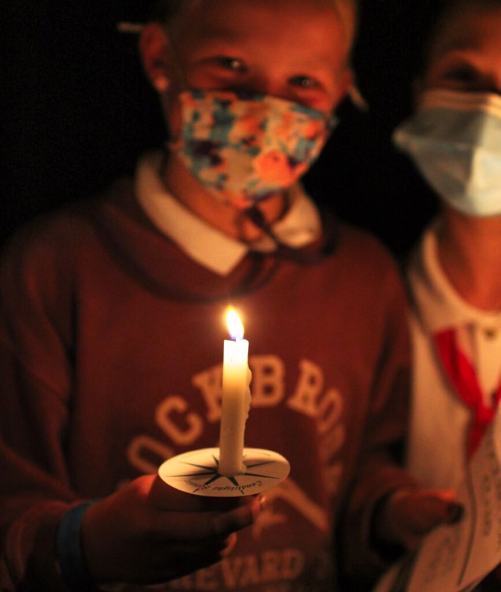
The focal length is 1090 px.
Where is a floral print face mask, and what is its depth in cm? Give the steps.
Pixel: (247, 143)
Endpoints: (173, 143), (323, 145)
Apparent size = sqrt((323 - 173)^2 + (145 - 143)^2) = 150 px
Actual size: about 13.0 cm
Distance = focal length * actual size / apparent size = 1090 * 13.0 / 150 = 94.5 cm
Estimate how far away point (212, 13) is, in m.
0.952
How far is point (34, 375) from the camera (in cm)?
92.6
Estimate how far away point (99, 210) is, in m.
0.996
